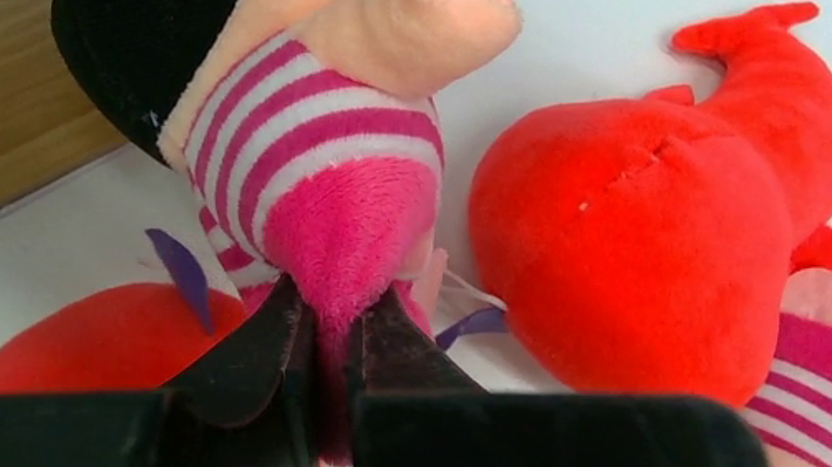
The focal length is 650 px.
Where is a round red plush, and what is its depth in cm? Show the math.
Position in the image: (630, 224)
Edge pixels: (470, 230), (785, 260)
Apparent size = √((785 − 470)² + (260 − 230)²) = 316 px
Actual size ≈ 10.8 cm
Distance = focal length × actual size / apparent size = 650 × 10.8 / 316 = 22.2 cm
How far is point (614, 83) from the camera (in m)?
0.32
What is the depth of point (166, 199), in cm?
30.2
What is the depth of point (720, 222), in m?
0.21
